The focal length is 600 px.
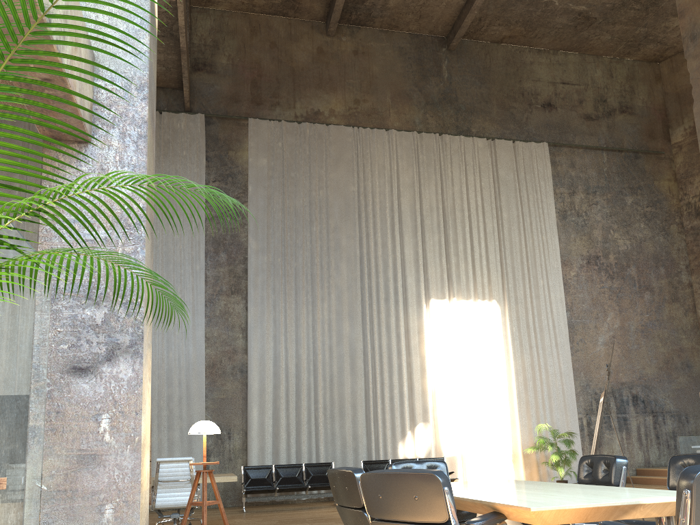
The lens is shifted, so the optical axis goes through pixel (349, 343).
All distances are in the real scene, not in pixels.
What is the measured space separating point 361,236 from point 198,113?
4.63 meters

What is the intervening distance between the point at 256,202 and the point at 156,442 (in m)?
5.65

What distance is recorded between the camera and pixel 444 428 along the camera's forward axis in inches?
532

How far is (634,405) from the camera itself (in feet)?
48.9

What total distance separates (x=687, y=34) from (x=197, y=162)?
962 centimetres

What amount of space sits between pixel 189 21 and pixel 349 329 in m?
7.94

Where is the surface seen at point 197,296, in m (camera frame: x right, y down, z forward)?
(-3.25, -1.01, 12.84)

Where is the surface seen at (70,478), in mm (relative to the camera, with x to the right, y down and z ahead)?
(-1852, 896, 3984)

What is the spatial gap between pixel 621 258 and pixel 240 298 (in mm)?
9827

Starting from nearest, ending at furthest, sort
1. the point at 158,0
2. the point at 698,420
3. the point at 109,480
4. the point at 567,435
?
the point at 109,480 → the point at 158,0 → the point at 567,435 → the point at 698,420

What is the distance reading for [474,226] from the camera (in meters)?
14.6

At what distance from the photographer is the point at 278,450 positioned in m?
12.6

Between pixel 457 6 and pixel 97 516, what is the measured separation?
48.6ft

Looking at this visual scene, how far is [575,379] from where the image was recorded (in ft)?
48.1

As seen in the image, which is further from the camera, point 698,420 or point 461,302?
point 698,420

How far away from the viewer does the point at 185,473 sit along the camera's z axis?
7314mm

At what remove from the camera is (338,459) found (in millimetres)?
12841

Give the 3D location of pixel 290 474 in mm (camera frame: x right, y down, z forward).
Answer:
(-1175, 2573, 11799)

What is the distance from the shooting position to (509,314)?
14.4 metres

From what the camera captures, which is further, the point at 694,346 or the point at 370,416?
the point at 694,346

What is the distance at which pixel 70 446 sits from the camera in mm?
4020

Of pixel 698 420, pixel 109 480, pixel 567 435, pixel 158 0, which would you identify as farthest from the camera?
pixel 698 420

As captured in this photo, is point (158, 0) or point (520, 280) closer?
point (158, 0)
